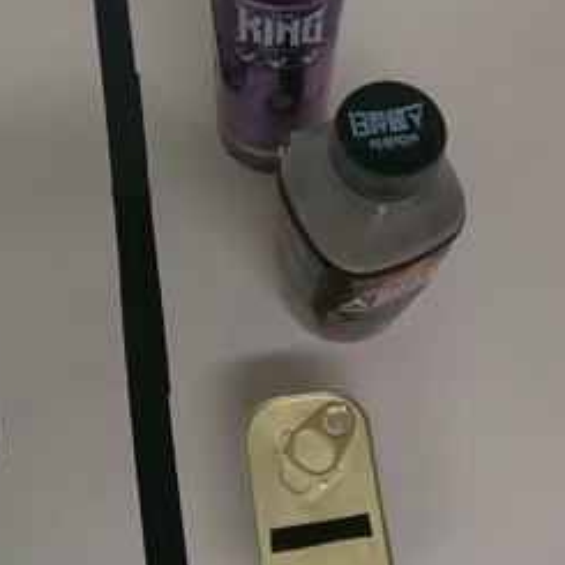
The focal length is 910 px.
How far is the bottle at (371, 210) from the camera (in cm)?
35.5
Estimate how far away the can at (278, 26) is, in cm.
37.3
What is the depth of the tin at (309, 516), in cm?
38.7
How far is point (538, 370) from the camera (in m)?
0.464
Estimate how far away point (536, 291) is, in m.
0.479
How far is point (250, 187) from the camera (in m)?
0.479
